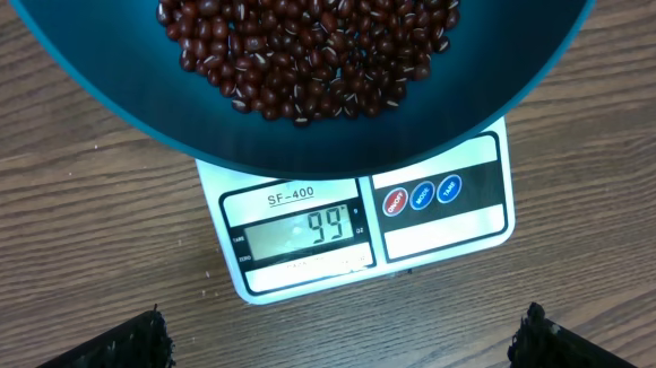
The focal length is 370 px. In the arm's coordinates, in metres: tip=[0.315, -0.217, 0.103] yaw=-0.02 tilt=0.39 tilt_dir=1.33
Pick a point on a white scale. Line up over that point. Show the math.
White scale: pixel (317, 235)
Spot straight below the gripper: (331, 255)
Offset right in the image: about -0.007 m
Offset up in the image: about 0.012 m
Image right, in the arm's axes = (cos(yaw), sin(yaw)) = (cos(-0.02), sin(-0.02)) = (1.000, -0.020)
Image up, in the arm's axes = (-sin(yaw), cos(yaw)) = (0.020, 1.000)
Move = offset right * image right + offset up * image up = -0.007 * (1.000, -0.020) + 0.012 * (0.020, 1.000) = (-0.007, 0.012) m
Goal = tip + move = (0.315, -0.217) + (-0.007, 0.012) = (0.308, -0.205) m
Distance to move = sqrt((-0.007)^2 + 0.012^2) = 0.014 m
Already lined up (within 0.02 m)? 0.014 < 0.02, so yes
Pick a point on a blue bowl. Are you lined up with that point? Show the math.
Blue bowl: pixel (103, 37)
Spot straight below the gripper: (331, 255)
Offset right in the image: about -0.074 m
Offset up in the image: about 0.083 m
Image right, in the arm's axes = (cos(yaw), sin(yaw)) = (cos(-0.02), sin(-0.02)) = (1.000, -0.020)
Image up, in the arm's axes = (-sin(yaw), cos(yaw)) = (0.020, 1.000)
Move = offset right * image right + offset up * image up = -0.074 * (1.000, -0.020) + 0.083 * (0.020, 1.000) = (-0.072, 0.084) m
Goal = tip + move = (0.315, -0.217) + (-0.072, 0.084) = (0.243, -0.133) m
Distance to move = sqrt((-0.072)^2 + 0.084^2) = 0.111 m
Lined up (within 0.02 m)? 0.111 >= 0.02, so no
